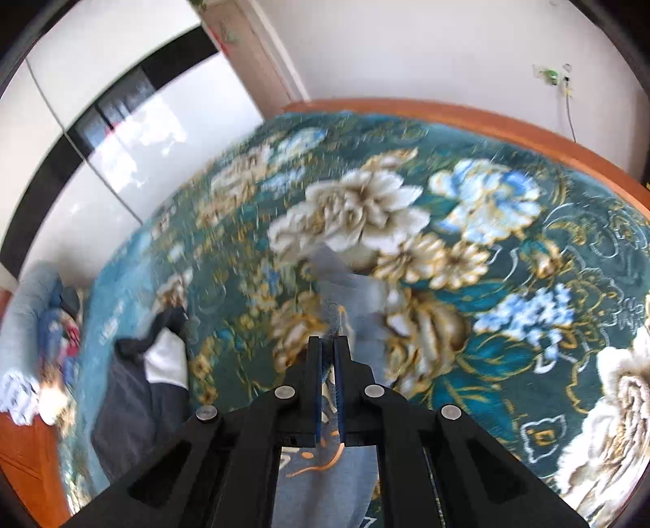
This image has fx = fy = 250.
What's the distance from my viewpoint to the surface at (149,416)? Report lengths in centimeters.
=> Estimated at 28.8 cm.
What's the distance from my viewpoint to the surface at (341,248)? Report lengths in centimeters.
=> Estimated at 37.9 cm.
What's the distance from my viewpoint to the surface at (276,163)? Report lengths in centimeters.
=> Estimated at 67.6 cm.
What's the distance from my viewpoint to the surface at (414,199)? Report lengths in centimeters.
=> Estimated at 37.6 cm.
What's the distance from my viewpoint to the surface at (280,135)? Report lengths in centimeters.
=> Estimated at 83.5 cm.
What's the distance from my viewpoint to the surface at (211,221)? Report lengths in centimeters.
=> Estimated at 63.1 cm.
